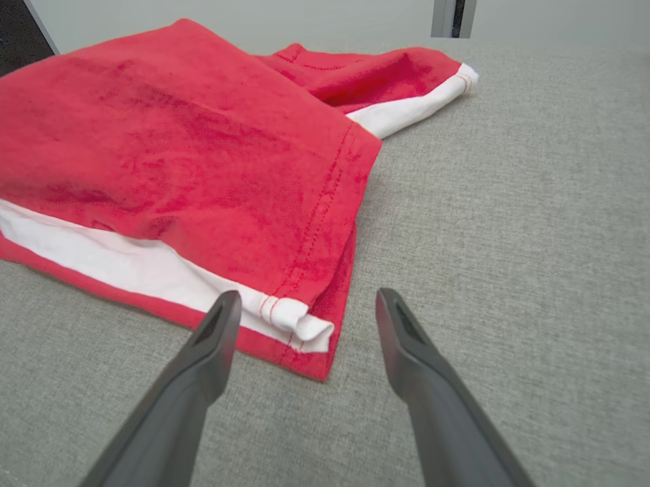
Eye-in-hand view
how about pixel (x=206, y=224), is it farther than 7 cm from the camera yes
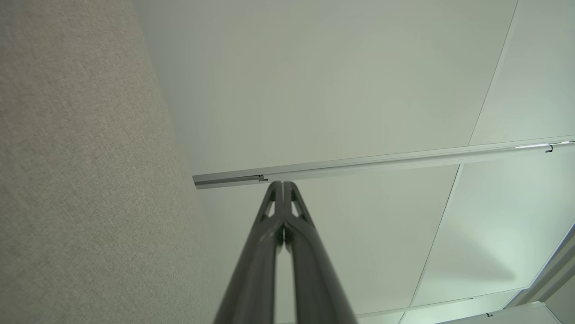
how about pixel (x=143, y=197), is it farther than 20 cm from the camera yes
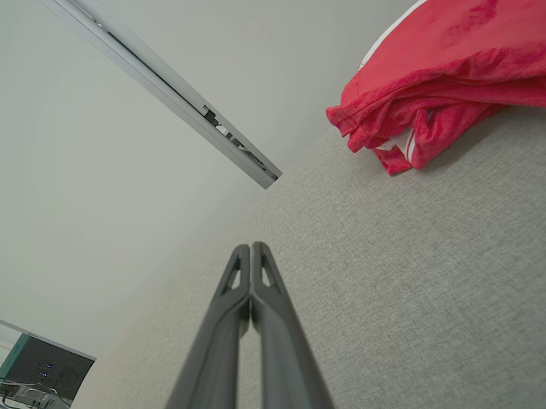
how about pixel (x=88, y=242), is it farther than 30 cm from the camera yes
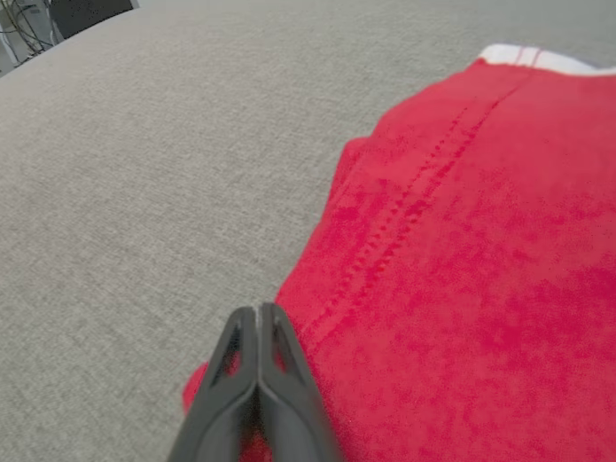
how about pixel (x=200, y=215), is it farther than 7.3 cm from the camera yes
